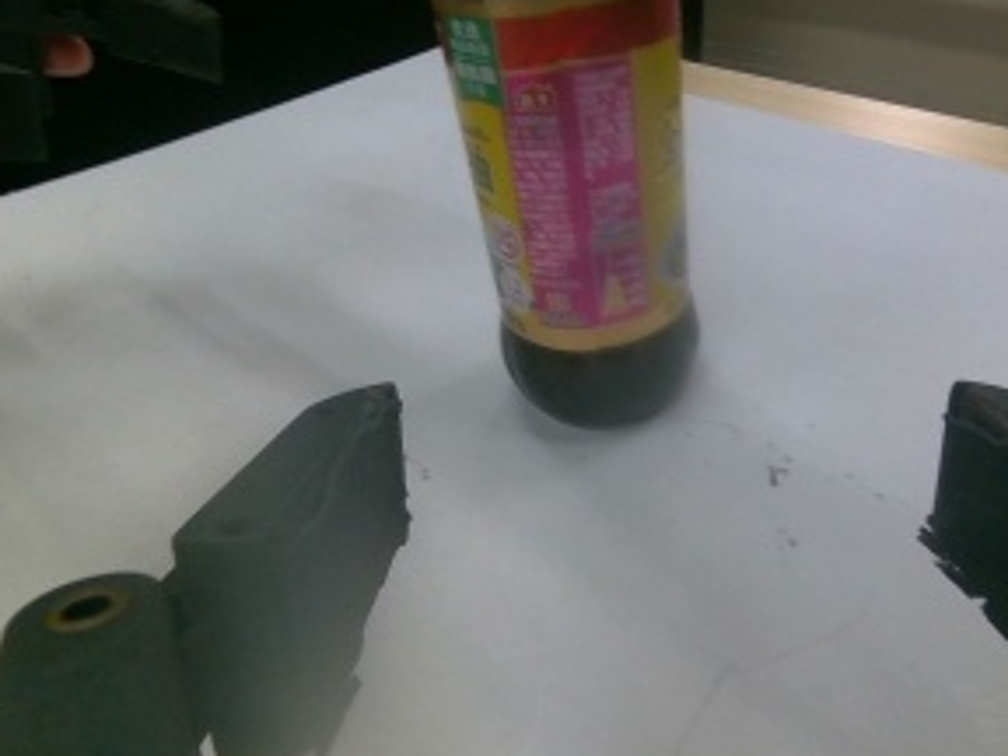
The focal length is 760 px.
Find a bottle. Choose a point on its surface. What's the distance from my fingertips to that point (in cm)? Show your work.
Where the fingertips would meet: at (664, 424), depth ≈ 11.2 cm
Bottle: at (561, 40), depth ≈ 16.8 cm
Ahead = object depth - fingertip depth = 16.8 - 11.2 = 5.6 cm
Right of the fingertips ≈ -1.8 cm
Down from the fingertips ≈ -8.2 cm
Distance = √(ahead² + right² + down²) = √(5.6² + (-1.8)² + (-8.2)²) = 10.1 cm
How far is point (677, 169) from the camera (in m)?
0.20
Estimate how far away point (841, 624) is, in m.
0.18
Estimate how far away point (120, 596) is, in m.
0.06
